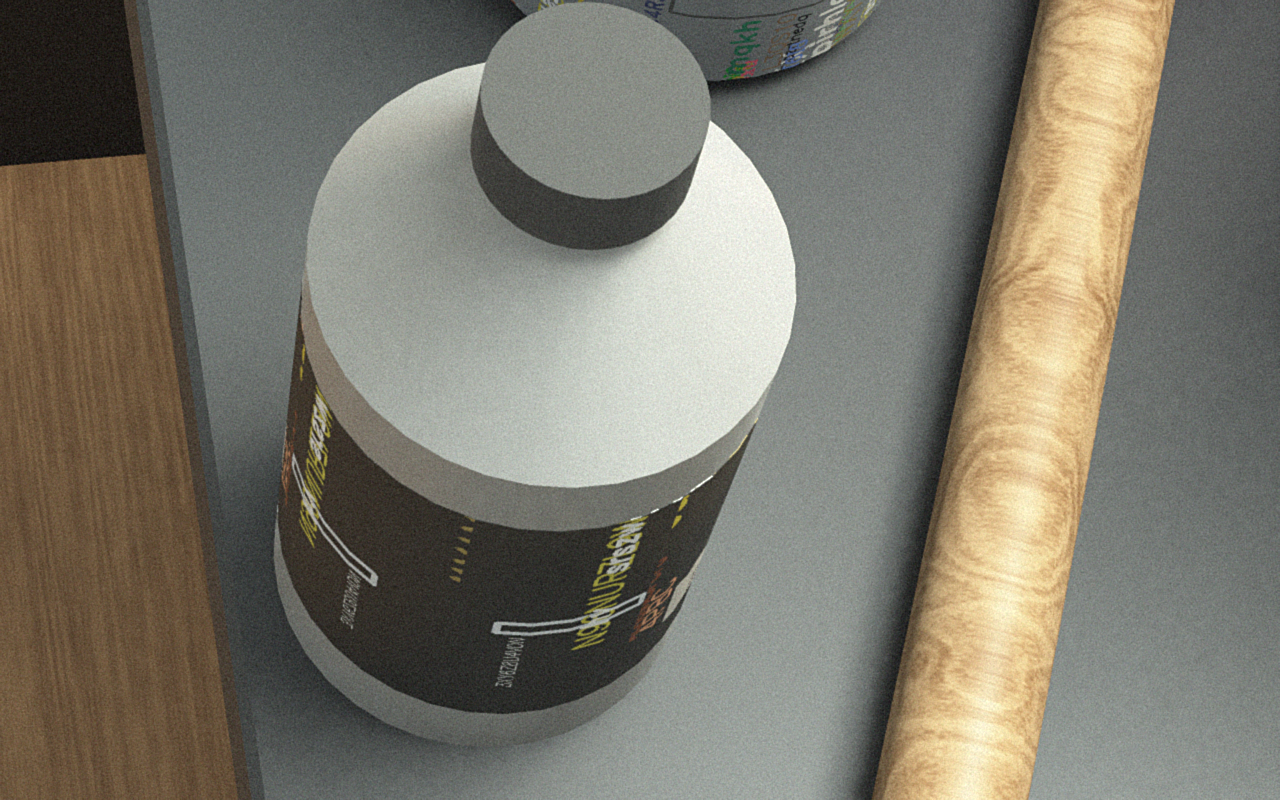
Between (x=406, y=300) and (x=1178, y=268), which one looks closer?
(x=406, y=300)

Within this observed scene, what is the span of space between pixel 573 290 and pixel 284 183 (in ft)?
0.51

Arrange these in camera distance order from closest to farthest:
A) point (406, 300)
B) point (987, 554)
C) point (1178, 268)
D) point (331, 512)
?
point (406, 300)
point (331, 512)
point (987, 554)
point (1178, 268)

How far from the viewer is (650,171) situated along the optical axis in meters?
0.39

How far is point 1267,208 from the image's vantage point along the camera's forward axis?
0.58m

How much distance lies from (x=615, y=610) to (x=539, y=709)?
35mm

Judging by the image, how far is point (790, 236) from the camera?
561 millimetres

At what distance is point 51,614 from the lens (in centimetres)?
130.5

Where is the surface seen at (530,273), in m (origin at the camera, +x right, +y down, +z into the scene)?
(-0.014, -0.017, 0.407)

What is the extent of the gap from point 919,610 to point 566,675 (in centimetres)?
6.4

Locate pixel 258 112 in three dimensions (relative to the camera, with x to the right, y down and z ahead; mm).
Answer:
(-69, -52, 556)

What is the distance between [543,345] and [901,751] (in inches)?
4.70

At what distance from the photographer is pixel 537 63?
399 millimetres

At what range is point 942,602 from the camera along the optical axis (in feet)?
1.66

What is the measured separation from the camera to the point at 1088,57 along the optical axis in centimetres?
55.8

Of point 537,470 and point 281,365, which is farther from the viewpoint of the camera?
point 281,365

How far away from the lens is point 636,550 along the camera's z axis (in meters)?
0.45

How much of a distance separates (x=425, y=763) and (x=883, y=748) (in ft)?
0.24

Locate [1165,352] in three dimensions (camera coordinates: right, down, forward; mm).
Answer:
(95, -9, 561)

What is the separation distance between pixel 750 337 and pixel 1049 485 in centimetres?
10.6

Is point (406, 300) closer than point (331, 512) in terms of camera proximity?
Yes

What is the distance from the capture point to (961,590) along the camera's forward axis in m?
0.51

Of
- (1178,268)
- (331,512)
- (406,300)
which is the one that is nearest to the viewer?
(406,300)
